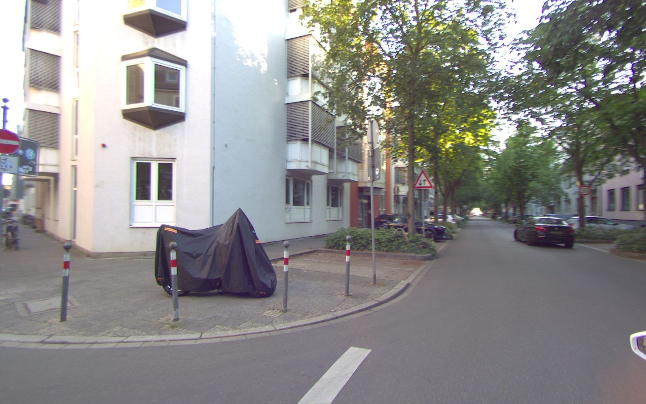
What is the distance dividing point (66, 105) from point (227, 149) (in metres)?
8.84

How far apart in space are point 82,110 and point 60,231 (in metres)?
7.40

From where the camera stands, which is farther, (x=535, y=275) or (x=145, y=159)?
(x=145, y=159)

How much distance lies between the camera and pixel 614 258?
441 inches

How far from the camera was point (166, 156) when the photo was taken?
1062 centimetres

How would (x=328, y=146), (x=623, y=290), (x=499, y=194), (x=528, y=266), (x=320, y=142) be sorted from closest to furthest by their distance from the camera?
(x=623, y=290) < (x=528, y=266) < (x=320, y=142) < (x=328, y=146) < (x=499, y=194)

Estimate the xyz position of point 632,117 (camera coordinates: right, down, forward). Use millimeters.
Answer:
(12034, -3261, 12971)

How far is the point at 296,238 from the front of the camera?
16.4 m

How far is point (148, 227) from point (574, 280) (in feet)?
38.1

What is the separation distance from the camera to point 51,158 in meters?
16.8

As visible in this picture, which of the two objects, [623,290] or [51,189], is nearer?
[623,290]

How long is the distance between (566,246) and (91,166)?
62.1ft

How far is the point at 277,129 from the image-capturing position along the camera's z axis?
48.2ft

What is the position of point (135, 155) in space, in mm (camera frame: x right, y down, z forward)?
(-5997, -1500, 10438)

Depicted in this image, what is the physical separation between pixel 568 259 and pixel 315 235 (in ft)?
36.4

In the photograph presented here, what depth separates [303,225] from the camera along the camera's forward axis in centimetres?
1693

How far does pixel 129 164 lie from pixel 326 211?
11.4m

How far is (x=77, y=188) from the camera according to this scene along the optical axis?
1203 centimetres

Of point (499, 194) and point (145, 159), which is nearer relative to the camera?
point (145, 159)

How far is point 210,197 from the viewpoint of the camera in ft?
35.7

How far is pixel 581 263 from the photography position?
1001 centimetres

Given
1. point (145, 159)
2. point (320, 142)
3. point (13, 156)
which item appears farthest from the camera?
point (320, 142)

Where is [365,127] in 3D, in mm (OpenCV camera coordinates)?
(881, -1598, 7189)
